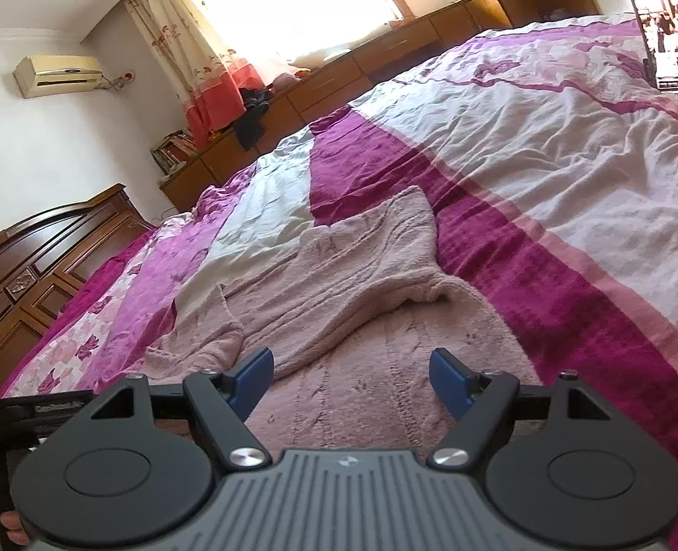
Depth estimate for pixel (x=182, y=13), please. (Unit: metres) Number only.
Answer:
1.9
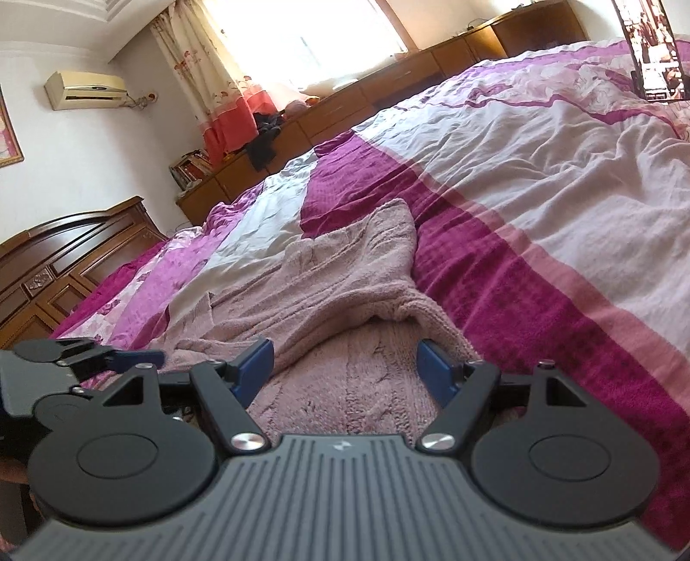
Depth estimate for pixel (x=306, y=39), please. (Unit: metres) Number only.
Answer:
2.3
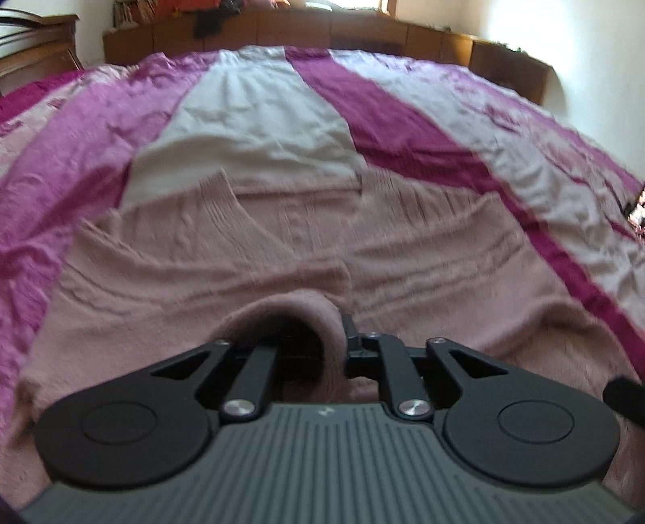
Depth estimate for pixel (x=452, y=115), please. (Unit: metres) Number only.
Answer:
0.5
